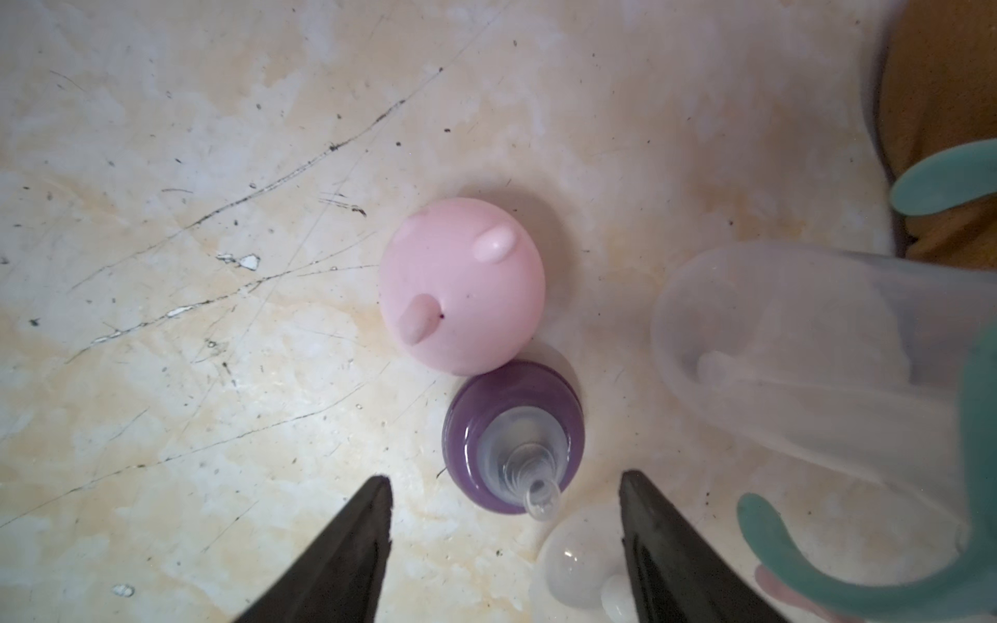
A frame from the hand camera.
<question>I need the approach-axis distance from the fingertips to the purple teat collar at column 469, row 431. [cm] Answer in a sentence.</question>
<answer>Depth-wise, along the approach, the purple teat collar at column 469, row 431 lies in front of the fingers by 5.0 cm.</answer>
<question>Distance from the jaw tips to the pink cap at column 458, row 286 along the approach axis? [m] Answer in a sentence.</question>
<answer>Moving straight along its axis, the tool tip reaches the level of the pink cap at column 458, row 286 after 0.041 m.</answer>
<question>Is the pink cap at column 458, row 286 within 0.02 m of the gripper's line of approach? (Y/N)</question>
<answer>N</answer>
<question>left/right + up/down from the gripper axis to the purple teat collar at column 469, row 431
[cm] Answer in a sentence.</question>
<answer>The alignment correction needed for the purple teat collar at column 469, row 431 in the gripper frame is 1.5 cm left and 2.4 cm down.</answer>
